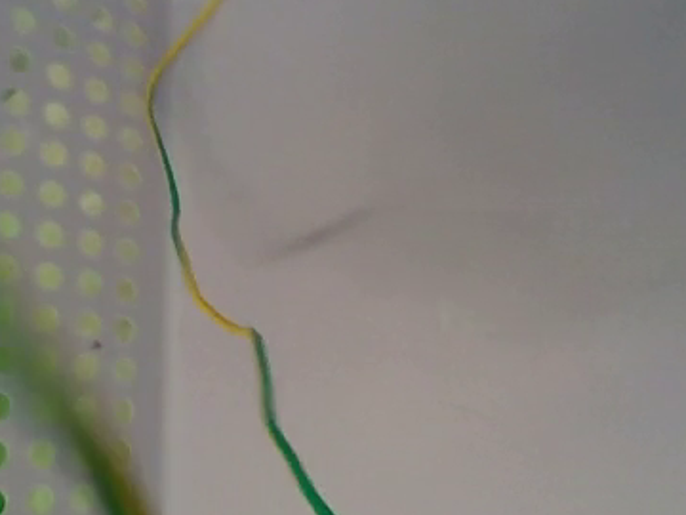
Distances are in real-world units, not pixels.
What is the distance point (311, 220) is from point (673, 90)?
0.373ft

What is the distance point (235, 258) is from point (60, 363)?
0.229 ft

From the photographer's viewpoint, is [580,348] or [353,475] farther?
[353,475]

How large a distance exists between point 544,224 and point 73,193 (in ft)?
0.522

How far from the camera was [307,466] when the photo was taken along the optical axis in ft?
0.762

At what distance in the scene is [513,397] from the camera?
19.9 cm

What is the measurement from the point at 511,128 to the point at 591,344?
2.56 inches

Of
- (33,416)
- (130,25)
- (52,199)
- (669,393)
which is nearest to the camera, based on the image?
(669,393)

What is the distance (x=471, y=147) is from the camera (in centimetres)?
22.2

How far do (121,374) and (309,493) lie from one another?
81mm

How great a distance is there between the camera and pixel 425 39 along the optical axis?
0.239 metres

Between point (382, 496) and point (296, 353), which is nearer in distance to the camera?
point (382, 496)

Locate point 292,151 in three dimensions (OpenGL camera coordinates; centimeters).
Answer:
(-1.8, 3.6, -26.2)

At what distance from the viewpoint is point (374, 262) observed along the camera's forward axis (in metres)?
0.234

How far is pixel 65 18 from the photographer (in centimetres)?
27.1

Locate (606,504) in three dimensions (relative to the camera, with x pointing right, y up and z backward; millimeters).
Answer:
(64, -60, -180)

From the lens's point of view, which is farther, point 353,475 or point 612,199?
point 353,475

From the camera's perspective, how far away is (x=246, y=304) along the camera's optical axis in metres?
0.260

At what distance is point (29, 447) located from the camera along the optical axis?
0.228m

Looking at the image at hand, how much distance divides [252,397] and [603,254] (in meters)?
0.122

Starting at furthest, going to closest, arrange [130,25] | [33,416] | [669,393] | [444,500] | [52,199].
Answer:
[130,25] > [52,199] > [33,416] > [444,500] > [669,393]

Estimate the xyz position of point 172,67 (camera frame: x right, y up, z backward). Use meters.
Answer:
(-0.069, 0.076, -0.305)

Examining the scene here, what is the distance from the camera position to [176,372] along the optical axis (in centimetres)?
27.3
